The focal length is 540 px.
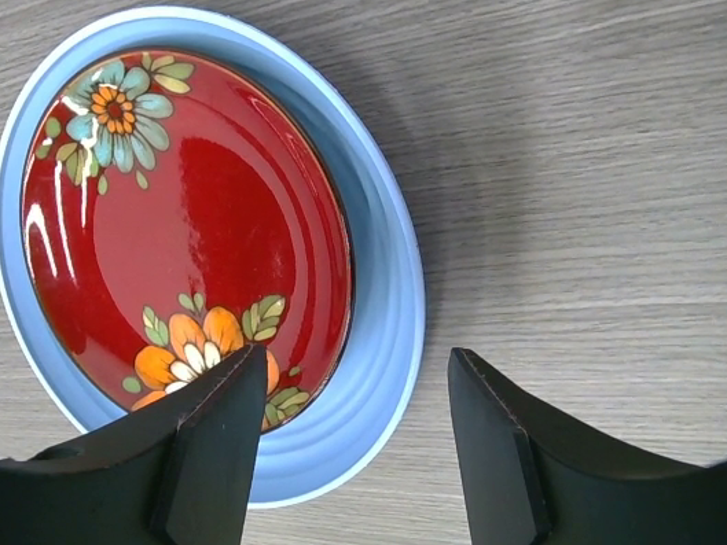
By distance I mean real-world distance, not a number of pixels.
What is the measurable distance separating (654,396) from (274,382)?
0.463ft

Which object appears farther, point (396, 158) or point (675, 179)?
point (396, 158)

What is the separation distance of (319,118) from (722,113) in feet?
0.40

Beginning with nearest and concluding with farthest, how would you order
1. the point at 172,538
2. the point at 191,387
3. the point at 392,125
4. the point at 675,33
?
the point at 172,538 → the point at 191,387 → the point at 675,33 → the point at 392,125

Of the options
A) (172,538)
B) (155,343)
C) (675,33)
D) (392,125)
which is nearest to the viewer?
(172,538)

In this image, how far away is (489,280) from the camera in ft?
0.64

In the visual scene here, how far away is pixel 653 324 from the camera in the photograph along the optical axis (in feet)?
0.59

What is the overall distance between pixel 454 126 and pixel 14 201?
18.8 centimetres

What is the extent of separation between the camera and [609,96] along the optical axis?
0.17 metres

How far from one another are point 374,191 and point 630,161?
0.269 feet

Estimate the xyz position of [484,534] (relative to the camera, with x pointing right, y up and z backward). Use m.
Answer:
(0.024, -0.051, -0.103)

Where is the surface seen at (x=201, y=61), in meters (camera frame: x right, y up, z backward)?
(-0.055, 0.072, -0.184)

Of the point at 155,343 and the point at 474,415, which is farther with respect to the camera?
the point at 155,343

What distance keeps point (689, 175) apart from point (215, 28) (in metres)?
0.16

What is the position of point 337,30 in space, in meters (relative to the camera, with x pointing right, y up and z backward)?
(-0.009, 0.085, -0.191)

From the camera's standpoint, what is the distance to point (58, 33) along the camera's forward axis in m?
0.23

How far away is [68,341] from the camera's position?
243 millimetres

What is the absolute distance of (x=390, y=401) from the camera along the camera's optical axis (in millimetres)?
194

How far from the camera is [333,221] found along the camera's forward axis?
186mm

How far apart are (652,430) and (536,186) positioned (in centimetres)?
9.6

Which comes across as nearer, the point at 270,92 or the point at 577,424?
the point at 577,424

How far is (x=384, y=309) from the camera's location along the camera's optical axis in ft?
0.66

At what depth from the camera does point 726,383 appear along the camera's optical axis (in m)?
0.17
